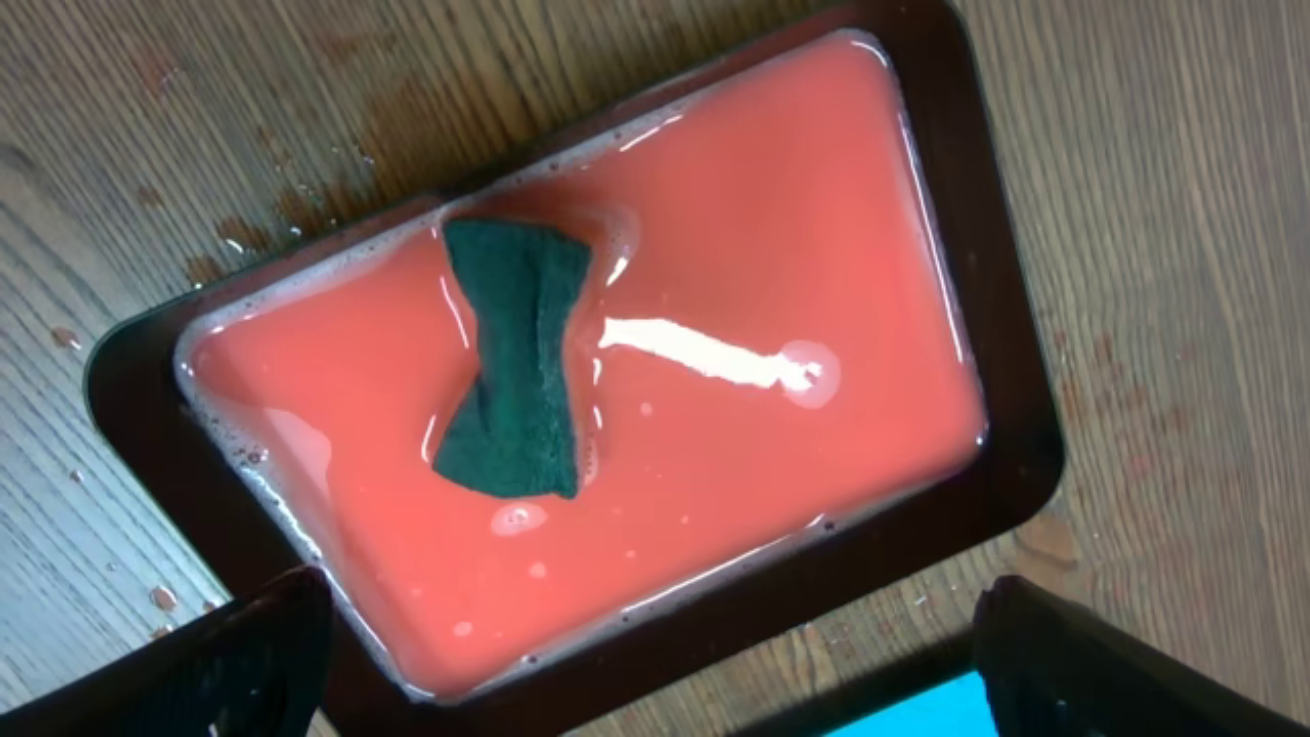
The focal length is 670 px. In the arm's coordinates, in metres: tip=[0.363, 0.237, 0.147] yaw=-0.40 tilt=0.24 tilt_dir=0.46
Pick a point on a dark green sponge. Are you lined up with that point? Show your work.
Dark green sponge: pixel (514, 357)
Where the gripper would land: (592, 354)
Offset right in the picture ≈ -0.025 m
Offset up in the picture ≈ 0.006 m
Picture right, in the arm's axes = (cos(yaw), sin(yaw)) = (cos(-0.40), sin(-0.40)) = (0.921, -0.389)
Picture up, in the arm's axes = (-sin(yaw), cos(yaw)) = (0.389, 0.921)
Move = offset right × picture right + offset up × picture up = -0.025 × (0.921, -0.389) + 0.006 × (0.389, 0.921) = (-0.021, 0.015) m
Goal = tip + move = (0.363, 0.237) + (-0.021, 0.015) = (0.342, 0.252) m
Length of the move = √((-0.021)² + 0.015²) = 0.026 m
Lined up (within 0.02 m)? 0.026 ≥ 0.02, so no
